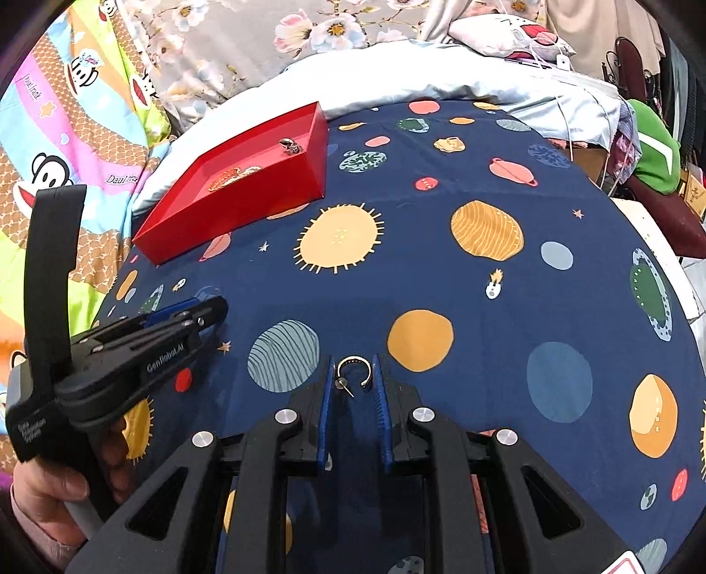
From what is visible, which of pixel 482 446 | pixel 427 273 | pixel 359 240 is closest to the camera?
pixel 482 446

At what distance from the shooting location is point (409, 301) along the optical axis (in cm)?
15.4

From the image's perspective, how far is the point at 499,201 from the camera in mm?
181

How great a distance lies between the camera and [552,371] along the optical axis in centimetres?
10.6

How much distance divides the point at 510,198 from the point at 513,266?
74 millimetres

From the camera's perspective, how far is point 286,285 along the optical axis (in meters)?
0.192

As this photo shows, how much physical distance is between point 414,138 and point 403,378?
0.895 feet

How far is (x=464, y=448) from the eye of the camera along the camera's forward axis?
61mm

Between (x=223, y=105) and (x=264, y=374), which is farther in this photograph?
(x=223, y=105)

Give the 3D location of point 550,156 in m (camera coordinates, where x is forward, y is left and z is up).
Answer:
(0.203, -0.205, 0.147)

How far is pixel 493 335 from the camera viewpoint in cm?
12.7

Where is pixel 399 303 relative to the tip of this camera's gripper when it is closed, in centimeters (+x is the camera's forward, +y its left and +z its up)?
(2.6, -2.5, 3.3)

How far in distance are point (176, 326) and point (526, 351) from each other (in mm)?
178

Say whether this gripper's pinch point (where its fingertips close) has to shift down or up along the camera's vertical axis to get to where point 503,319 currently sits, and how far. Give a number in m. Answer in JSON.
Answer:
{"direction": "up", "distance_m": 0.025}

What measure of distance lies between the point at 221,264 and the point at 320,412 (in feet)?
0.667

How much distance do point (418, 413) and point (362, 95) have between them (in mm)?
470

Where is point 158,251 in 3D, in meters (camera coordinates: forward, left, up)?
(0.267, 0.239, 0.055)

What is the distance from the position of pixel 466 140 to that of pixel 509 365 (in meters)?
0.253

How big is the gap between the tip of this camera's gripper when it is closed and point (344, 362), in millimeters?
15

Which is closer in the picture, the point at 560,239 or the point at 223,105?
the point at 560,239

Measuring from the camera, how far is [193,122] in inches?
36.83

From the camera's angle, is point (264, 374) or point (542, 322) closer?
point (542, 322)

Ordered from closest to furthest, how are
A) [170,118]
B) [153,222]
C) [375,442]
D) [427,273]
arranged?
[375,442] < [427,273] < [153,222] < [170,118]

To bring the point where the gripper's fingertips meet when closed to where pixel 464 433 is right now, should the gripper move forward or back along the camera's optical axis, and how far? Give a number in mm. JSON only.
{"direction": "back", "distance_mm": 59}

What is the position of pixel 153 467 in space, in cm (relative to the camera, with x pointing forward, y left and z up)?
(12.9, 14.8, -12.5)

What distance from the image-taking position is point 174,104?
0.787 m

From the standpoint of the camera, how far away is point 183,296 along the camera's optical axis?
228mm
